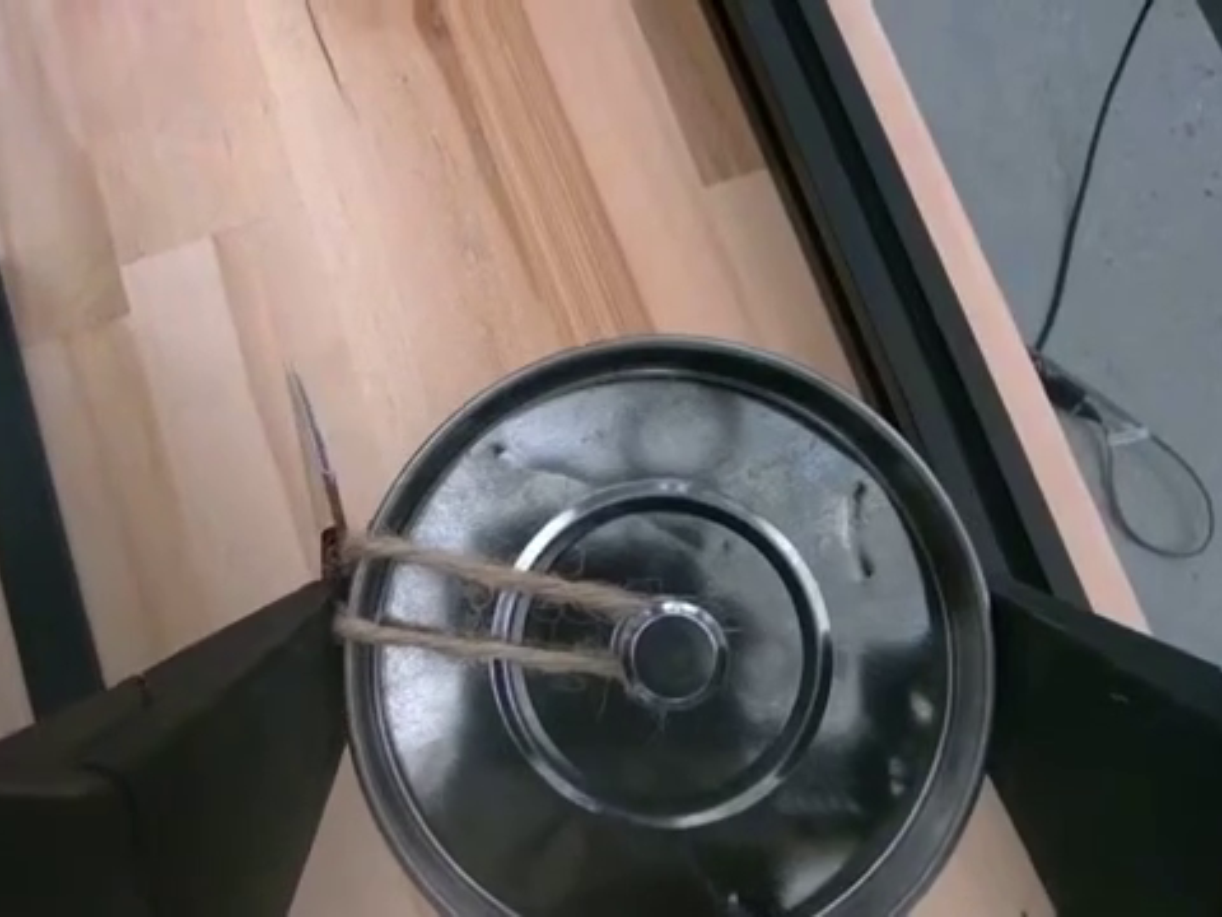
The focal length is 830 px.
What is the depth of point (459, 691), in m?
0.11
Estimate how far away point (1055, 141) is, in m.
1.13
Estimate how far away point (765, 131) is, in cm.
20.0
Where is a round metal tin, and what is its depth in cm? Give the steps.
Pixel: (747, 785)
Opposite edges: (441, 626), (989, 626)
Span in the image = 989 - 441 = 548 px
Real span ≈ 6.8 cm
Depth = focal length * real span / span in the image = 830 * 6.8 / 548 = 10.3 cm
